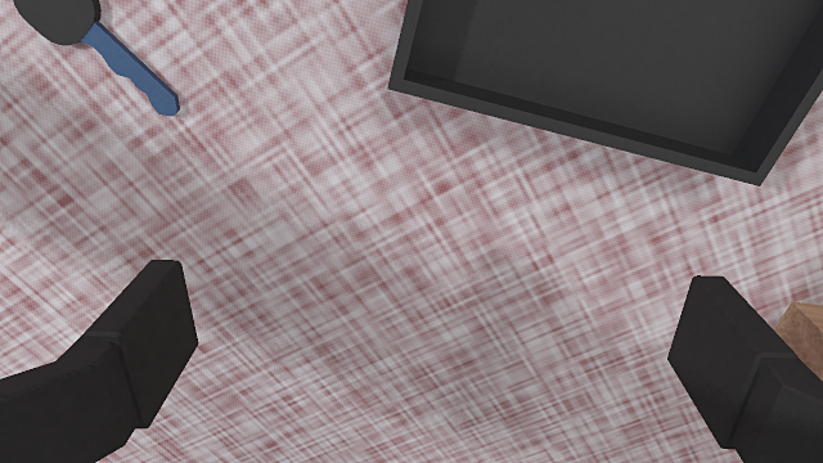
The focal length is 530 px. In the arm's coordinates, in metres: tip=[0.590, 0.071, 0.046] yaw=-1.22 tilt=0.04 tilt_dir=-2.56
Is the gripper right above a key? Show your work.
Key: at (90, 31)
Going straight down, the gripper lands at: (428, 167)
Offset right in the image ≈ -0.094 m
Offset up in the image ≈ 0.038 m
Image right, in the arm's axes = (cos(yaw), sin(yaw)) = (cos(-1.22), sin(-1.22)) = (0.344, -0.939)
Image up, in the arm's axes = (-sin(yaw), cos(yaw)) = (0.939, 0.344)
Move = offset right × image right + offset up × image up = -0.094 × (0.344, -0.939) + 0.038 × (0.939, 0.344) = (0.003, 0.101) m
Target = tip + move = (0.590, 0.071) + (0.003, 0.101) = (0.593, 0.172) m
Length of the move = √(0.003² + 0.101²) = 0.101 m
Lined up (within 0.02 m)? 0.101 ≥ 0.02, so no
